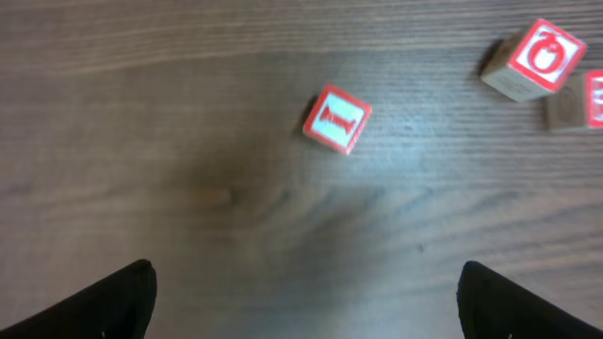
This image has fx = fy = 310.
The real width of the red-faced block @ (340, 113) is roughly 29 mm.
